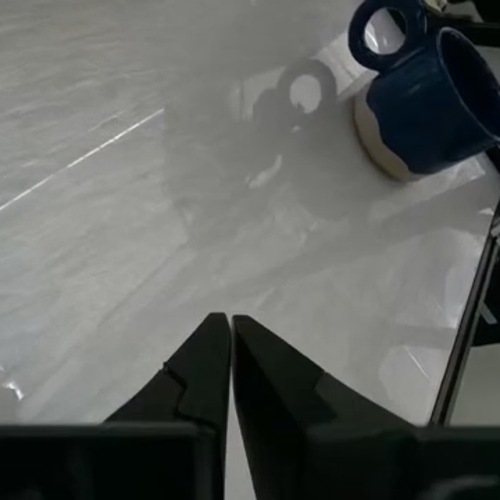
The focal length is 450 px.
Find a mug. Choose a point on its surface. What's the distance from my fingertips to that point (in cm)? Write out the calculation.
Where the fingertips would meet: at (231, 332), depth ≈ 11.0 cm
Mug: at (431, 111), depth ≈ 36.0 cm
Ahead = object depth − fingertip depth = 36.0 − 11.0 = 25.0 cm
Right of the fingertips ≈ 18.4 cm
Down from the fingertips ≈ -13.4 cm
Distance = √(ahead² + right² + down²) = √(25.0² + 18.4² + (-13.4)²) = 33.8 cm
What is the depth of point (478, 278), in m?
0.461
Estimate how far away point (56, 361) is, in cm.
21.0
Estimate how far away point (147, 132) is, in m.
0.278
